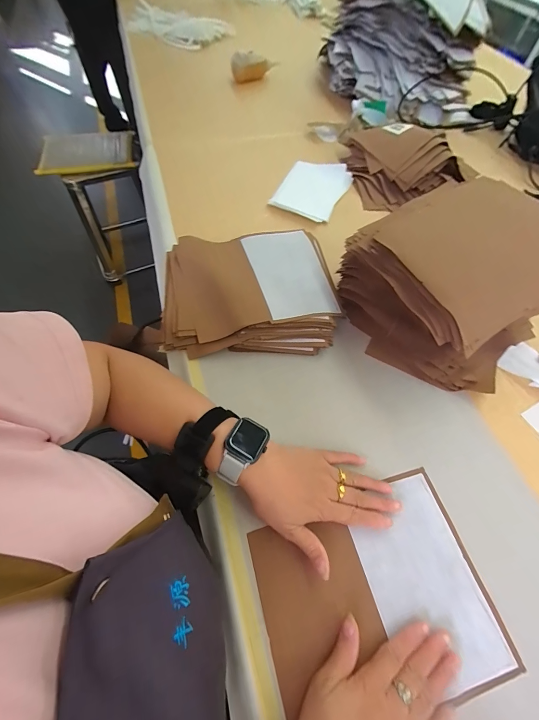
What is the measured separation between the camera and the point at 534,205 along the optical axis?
1.402 ft

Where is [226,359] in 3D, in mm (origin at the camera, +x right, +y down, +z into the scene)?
(-60, -1, 438)

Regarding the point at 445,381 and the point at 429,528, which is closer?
the point at 429,528

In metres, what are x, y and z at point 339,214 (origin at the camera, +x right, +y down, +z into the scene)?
(0.138, -0.286, 0.609)

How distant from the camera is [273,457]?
33.1 cm

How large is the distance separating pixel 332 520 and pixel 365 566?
0.06 m

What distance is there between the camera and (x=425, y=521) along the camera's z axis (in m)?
0.35

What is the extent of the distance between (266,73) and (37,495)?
3.688 feet

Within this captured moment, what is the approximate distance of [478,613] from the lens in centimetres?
30.8

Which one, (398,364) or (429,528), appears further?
(398,364)

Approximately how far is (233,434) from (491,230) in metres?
0.45

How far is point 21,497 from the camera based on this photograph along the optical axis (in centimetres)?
17.1

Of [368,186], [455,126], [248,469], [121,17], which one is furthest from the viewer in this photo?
[121,17]

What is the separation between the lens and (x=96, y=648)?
6.18 inches

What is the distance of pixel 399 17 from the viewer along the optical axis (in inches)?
28.63

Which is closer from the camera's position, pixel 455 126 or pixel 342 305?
pixel 342 305

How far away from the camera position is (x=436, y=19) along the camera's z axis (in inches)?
26.71

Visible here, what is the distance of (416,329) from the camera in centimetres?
41.7

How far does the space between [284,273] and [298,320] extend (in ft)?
0.32

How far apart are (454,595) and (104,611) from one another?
0.33m

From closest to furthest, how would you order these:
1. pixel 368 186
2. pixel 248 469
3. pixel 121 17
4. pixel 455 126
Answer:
pixel 248 469
pixel 368 186
pixel 455 126
pixel 121 17

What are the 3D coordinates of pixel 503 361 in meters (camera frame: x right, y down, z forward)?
(0.343, 0.002, 0.453)

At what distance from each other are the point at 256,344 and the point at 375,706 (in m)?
0.37
